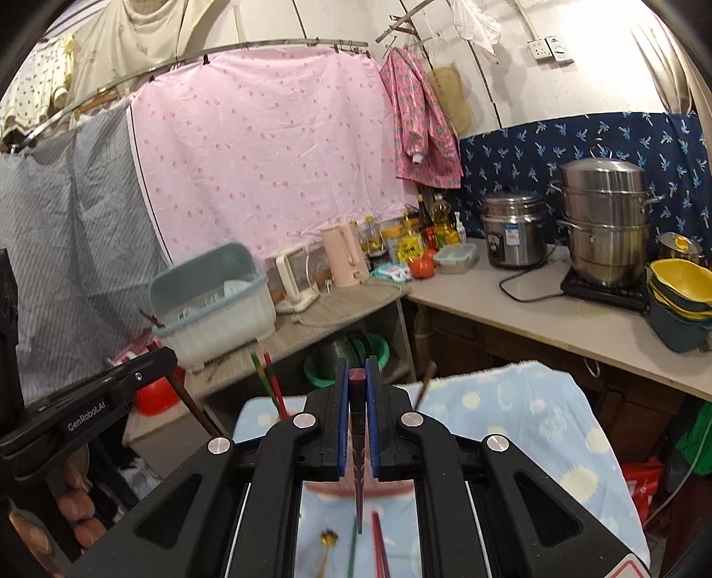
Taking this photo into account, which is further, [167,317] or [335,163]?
[335,163]

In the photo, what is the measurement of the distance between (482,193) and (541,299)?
712 millimetres

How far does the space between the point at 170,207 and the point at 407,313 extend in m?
1.022

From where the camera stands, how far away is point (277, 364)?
111.4 cm

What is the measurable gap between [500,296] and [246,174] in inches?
38.76

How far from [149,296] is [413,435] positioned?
37.37 inches

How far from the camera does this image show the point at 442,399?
48.7 centimetres

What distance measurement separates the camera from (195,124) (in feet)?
2.449

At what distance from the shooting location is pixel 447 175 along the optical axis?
47.02 inches

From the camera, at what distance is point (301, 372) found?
3.767ft

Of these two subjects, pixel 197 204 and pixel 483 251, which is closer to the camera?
pixel 197 204

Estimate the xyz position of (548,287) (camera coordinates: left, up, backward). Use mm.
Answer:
(-581, 34, -701)

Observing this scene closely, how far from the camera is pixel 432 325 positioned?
1093mm

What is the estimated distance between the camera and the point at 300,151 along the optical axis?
1012 millimetres

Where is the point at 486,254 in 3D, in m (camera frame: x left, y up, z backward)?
(-0.556, 0.194, -1.100)

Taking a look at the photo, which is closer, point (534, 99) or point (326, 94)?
point (534, 99)

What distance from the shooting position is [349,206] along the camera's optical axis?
1.197 metres

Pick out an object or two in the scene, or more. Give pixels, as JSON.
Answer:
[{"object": "upright chopstick", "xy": [357, 427]}]
